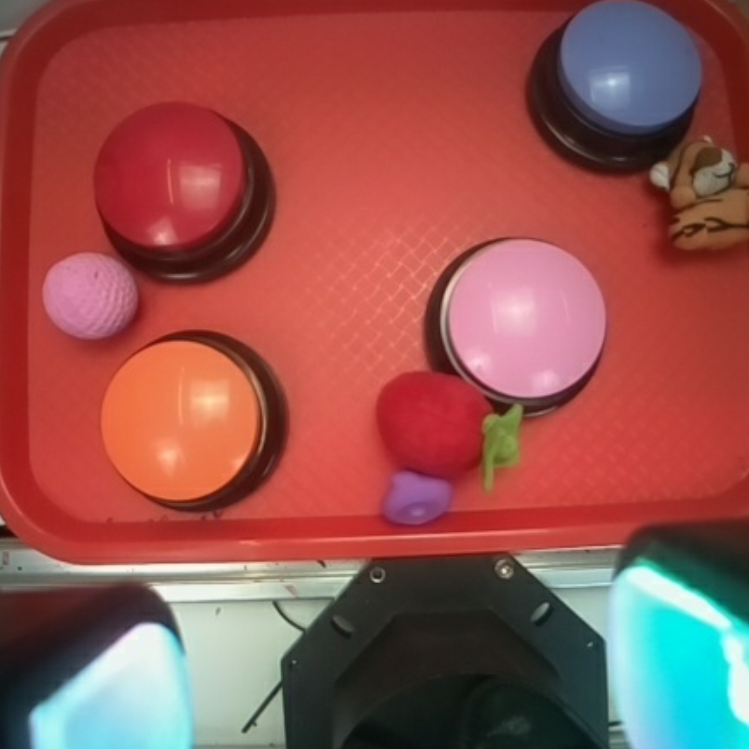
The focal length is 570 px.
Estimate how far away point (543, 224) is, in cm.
28.7
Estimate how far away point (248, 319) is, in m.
0.281
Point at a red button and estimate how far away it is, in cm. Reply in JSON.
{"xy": [172, 177], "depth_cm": 24.7}
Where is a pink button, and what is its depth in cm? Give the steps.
Position in the image: (526, 319)
Edges: (455, 269), (592, 372)
Size in the image = √((592 − 455)² + (372 − 269)²) = 171 px
True size ≈ 7.6 cm
Distance = focal length × true size ÷ size in the image = 570 × 7.6 ÷ 171 = 25.3 cm
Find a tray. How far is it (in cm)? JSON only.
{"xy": [363, 77], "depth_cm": 28.9}
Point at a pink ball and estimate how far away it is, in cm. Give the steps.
Position in the image: (92, 299)
Edges: (45, 311), (134, 281)
Size in the image = √((134 − 45)² + (311 − 281)²) = 94 px
True size ≈ 4.1 cm
Distance = focal length × true size ÷ size in the image = 570 × 4.1 ÷ 94 = 24.9 cm
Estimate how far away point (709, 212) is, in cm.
26.7
